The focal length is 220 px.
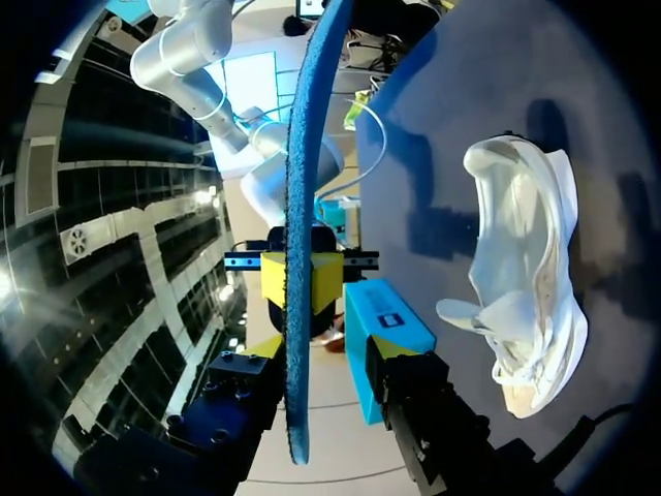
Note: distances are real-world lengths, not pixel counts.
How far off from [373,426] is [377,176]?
6.788ft

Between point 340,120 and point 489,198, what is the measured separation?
2082mm

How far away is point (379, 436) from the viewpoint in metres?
1.44

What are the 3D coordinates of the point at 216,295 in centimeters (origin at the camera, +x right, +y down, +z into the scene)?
(-359.5, 133.9, 626.1)

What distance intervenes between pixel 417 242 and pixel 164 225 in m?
5.74

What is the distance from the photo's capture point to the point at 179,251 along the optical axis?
477.1cm

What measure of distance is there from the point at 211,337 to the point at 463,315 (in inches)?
281.32

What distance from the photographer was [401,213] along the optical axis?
557 mm

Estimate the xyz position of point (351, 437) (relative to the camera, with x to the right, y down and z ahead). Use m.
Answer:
(0.208, 1.677, 1.457)

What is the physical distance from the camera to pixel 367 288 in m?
0.68

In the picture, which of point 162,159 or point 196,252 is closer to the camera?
point 162,159

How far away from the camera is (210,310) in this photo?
5835mm

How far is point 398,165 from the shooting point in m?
0.53

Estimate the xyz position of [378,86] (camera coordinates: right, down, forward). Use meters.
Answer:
(0.338, -1.134, 1.142)

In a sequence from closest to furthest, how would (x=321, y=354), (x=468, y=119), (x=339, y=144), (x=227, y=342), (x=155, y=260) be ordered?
(x=468, y=119), (x=339, y=144), (x=321, y=354), (x=155, y=260), (x=227, y=342)

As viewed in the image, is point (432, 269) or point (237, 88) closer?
point (432, 269)

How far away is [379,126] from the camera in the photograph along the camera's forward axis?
1.977 ft

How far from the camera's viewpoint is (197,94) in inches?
13.45

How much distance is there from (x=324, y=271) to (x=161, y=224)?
5.82 metres

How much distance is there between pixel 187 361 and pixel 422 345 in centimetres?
627.0

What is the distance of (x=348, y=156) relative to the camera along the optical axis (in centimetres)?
209.2

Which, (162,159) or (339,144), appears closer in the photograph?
(339,144)

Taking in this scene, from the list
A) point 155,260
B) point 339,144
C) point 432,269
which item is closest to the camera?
point 432,269
